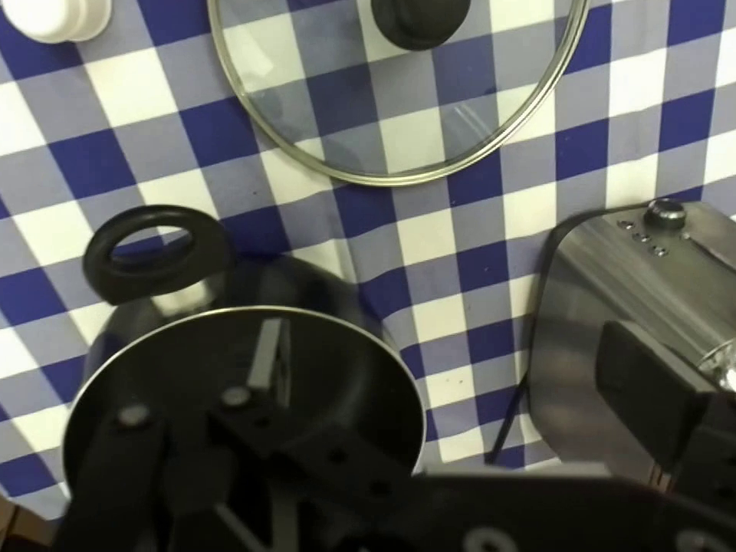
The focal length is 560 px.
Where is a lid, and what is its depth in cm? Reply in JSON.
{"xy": [390, 87], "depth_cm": 38.1}
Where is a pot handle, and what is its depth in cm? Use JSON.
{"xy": [124, 280], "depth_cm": 35.7}
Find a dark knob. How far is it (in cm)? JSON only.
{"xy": [666, 211], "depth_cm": 41.7}
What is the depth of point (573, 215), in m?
0.45
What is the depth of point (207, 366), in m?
0.43
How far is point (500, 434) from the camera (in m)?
0.56
